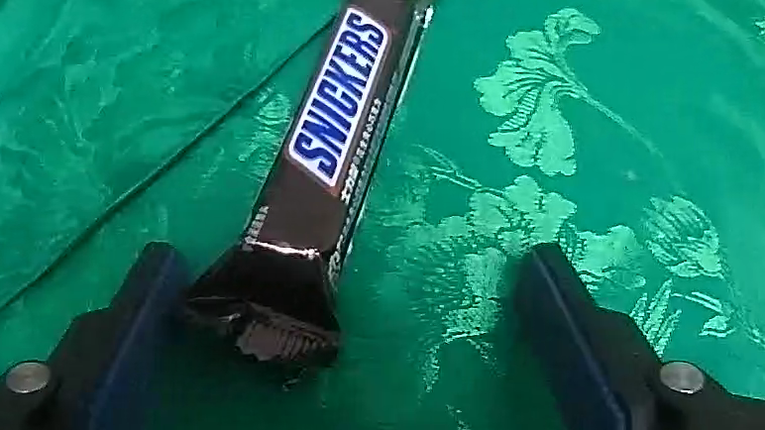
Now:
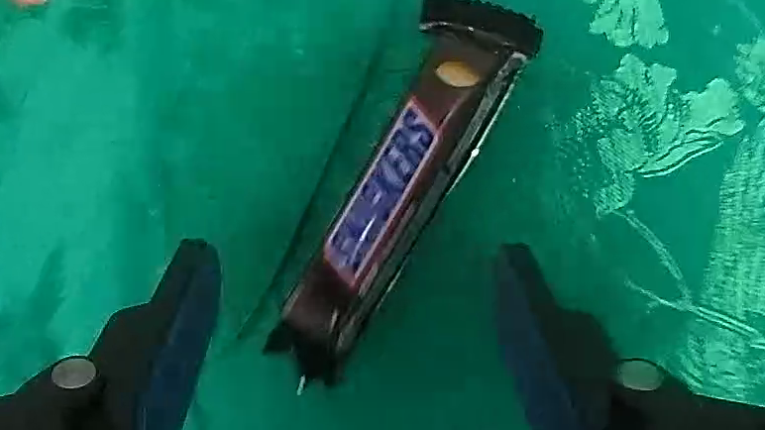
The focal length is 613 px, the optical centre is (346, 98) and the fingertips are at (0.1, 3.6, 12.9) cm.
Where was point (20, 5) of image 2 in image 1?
out of view
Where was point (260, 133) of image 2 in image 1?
[94, 133]
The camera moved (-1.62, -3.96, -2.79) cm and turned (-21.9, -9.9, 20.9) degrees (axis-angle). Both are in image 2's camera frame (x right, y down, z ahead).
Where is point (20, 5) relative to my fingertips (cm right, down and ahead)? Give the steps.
Same point in image 1: out of view, so can't triangulate
Depth by eye ≈ 23.1 cm
Right of the camera ≈ -13.8 cm
Down from the camera ≈ -3.9 cm
From the fingertips = (right, down, depth) - fingertips = (-13.8, -3.9, 23.1) - (0.1, 3.6, 12.9) = (-13.9, -7.5, 10.2) cm
Between the fingers? no
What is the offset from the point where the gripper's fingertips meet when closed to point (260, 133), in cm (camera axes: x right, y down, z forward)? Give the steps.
Same point in image 1: (94, 133)
Lens distortion: large, but it has little effect on this depth
Without the rotation = (94, 133) rotated by (21.9, 9.9, -20.9) degrees = (191, -30)
Disparity in y = -30 - 133 = -163 px
Pixels from centre = -30 - 98 = -128 px
Depth = (focal length * move down - pixels from centre * move ahead) / disparity = (613 * (-3.96) - (-128) * (-2.79)) / (-163) = (-2427.48 - 357.12) / (-163) = -2784.6 / (-163) = 17.1 cm
Right of the camera = (x - centre x) * depth / focal length = (260 - 346) * 17.1 / 613 = -2.4 cm
Down from the camera = (y - centre y) * depth / focal length = (133 - 98) * 17.1 / 613 = 1.0 cm
From the fingertips = (right, down, depth) - fingertips = (-2.4, 1.0, 17.1) - (0.1, 3.6, 12.9) = (-2.5, -2.6, 4.2) cm
Between the fingers? no
